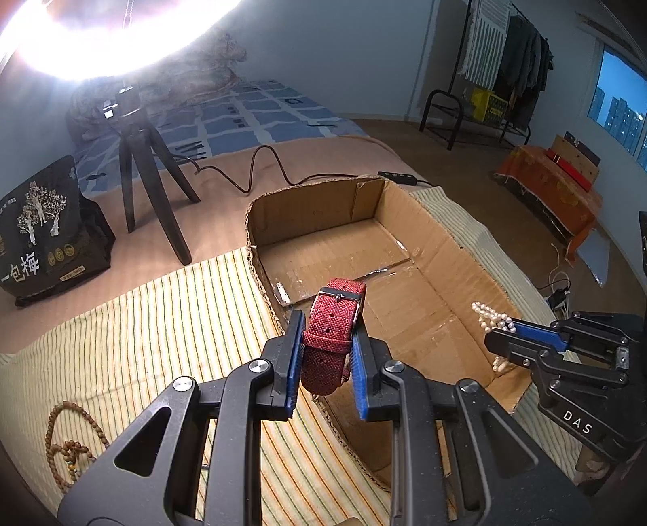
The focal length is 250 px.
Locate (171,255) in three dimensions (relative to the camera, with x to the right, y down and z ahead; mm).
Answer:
(-181, 0, 257)

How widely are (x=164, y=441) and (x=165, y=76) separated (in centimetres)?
106.0

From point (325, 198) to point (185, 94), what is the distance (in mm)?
891

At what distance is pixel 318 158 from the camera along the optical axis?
428 mm

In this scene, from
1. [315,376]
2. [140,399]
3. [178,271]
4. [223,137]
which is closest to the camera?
[315,376]

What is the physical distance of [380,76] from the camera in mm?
1437

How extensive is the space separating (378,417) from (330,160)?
425mm

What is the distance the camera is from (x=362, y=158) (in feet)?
1.482

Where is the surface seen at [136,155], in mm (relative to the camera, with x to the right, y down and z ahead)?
(-188, -100, 181)

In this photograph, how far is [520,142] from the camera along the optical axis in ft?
6.562

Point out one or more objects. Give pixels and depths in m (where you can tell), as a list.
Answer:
- open cardboard box (465, 259): 0.209 m
- black bag (44, 226)
- pearls (491, 317): 0.140 m
- tripod (152, 179): 0.203 m
- brown bead necklace (69, 445)
- red fabric-strap watch (333, 323): 0.100 m

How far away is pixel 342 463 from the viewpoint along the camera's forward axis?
0.446 ft

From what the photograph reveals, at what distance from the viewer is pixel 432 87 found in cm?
161.2

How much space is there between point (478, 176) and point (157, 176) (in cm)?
157.5

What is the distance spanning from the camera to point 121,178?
214 mm

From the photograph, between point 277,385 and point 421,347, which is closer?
point 277,385

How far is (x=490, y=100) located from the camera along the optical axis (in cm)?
133.8

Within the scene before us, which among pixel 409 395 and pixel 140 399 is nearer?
pixel 409 395
